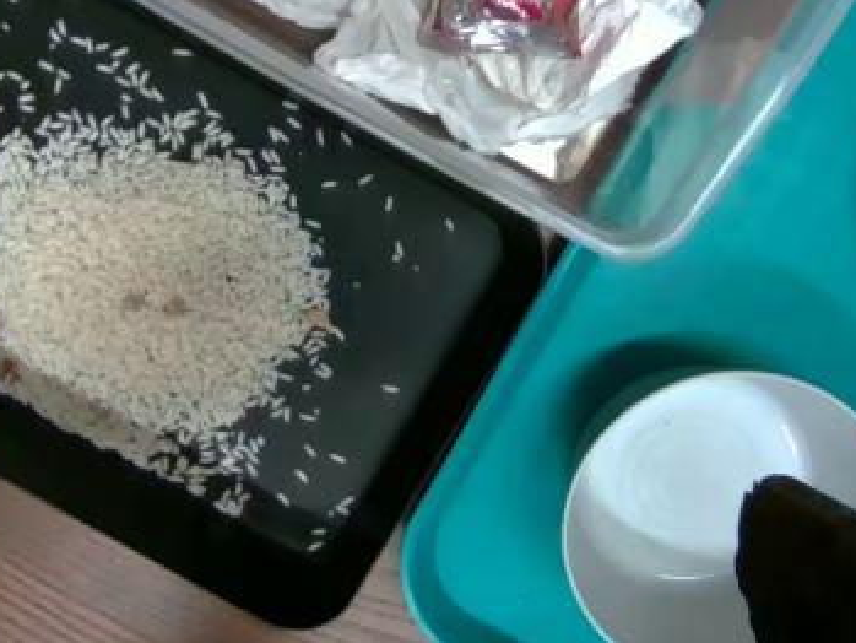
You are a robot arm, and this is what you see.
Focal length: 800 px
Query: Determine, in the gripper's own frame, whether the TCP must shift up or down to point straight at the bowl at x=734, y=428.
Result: Down
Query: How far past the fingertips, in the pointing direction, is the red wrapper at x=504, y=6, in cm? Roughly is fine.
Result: 19 centimetres
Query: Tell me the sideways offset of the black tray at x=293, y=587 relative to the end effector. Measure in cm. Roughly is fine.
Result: 3 centimetres to the left
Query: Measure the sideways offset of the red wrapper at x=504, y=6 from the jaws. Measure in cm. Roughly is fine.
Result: 5 centimetres to the right
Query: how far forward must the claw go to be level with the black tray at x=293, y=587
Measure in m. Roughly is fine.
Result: 0.16 metres
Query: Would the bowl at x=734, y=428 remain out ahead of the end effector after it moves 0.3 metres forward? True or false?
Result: False
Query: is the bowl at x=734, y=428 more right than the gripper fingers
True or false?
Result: True
